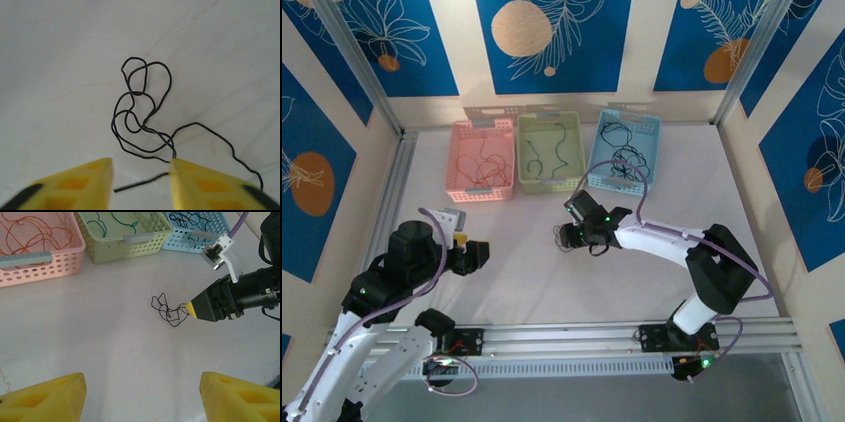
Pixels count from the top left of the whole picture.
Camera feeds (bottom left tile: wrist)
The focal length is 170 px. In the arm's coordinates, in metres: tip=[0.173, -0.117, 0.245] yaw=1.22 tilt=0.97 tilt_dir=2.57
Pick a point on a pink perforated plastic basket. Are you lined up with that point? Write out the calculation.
Pink perforated plastic basket: pixel (43, 267)
Spot straight below the gripper: (102, 399)
Gap right in the image ≈ -0.134 m
Gap up in the image ≈ 0.220 m
Image right, in the arm's axes = (cos(yaw), sin(yaw)) = (cos(1.22), sin(1.22)) = (0.344, 0.939)
Image up, in the arm's axes = (-sin(yaw), cos(yaw)) = (-0.939, 0.344)
Move = gap right · image right + gap up · image up = -0.134 · (0.344, 0.939) + 0.220 · (-0.939, 0.344) = (-0.253, -0.050) m
New position = tip + move = (0.173, -0.117) + (-0.253, -0.050) = (-0.080, -0.167) m
Distance to move = √((-0.253)² + (-0.050)²) = 0.258 m
Lined up (within 0.02 m)? 0.258 ≥ 0.02, so no
